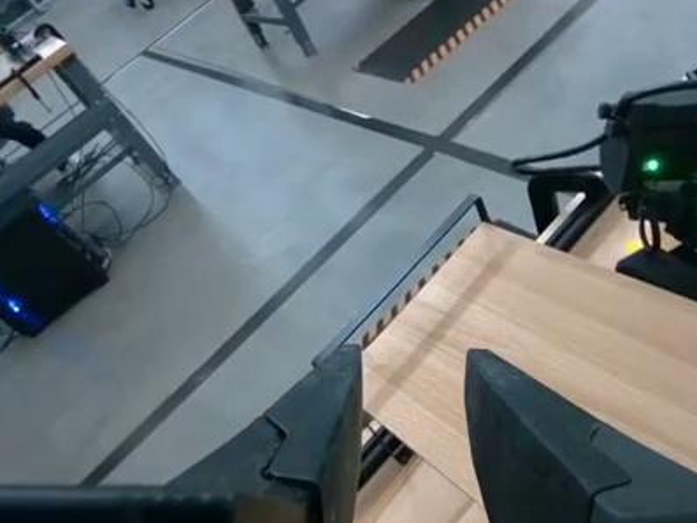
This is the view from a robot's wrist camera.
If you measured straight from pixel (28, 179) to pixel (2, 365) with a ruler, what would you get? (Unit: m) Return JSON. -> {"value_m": 0.87}
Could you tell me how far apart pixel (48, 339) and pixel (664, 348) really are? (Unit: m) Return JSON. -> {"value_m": 2.81}
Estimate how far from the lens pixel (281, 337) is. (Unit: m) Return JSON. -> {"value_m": 2.00}
